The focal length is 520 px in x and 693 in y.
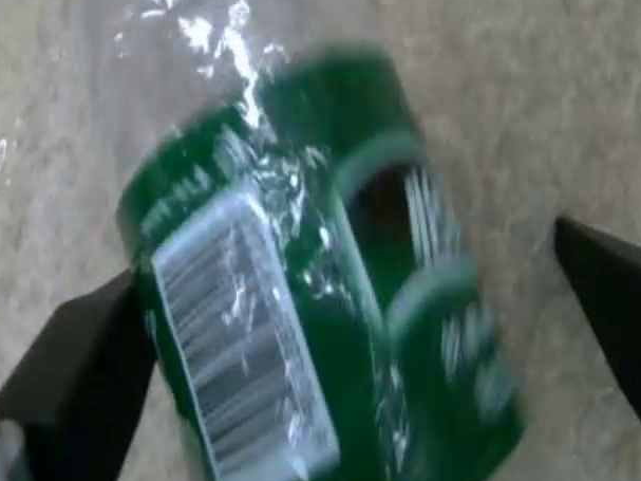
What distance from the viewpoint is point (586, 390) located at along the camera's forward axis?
0.383ft

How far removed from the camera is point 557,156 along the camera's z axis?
0.369 feet

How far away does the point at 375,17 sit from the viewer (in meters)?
0.120

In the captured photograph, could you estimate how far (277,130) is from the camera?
0.092 m

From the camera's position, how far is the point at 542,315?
117 mm

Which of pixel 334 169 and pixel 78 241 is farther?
pixel 78 241

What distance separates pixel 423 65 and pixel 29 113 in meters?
0.107

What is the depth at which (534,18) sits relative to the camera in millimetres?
110

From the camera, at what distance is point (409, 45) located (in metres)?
0.118

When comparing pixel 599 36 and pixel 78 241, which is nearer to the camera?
pixel 599 36

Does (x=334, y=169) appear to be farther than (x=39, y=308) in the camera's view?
No

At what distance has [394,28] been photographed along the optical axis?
118 millimetres

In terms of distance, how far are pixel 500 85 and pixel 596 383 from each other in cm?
5.4

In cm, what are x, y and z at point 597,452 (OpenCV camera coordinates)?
(6.2, 3.5, 11.8)

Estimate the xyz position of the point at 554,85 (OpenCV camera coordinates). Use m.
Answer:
(0.051, -0.025, 0.111)

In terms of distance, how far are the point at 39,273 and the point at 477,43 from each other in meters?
0.126

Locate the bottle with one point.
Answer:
[315,315]

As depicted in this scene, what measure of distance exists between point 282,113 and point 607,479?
0.310 feet
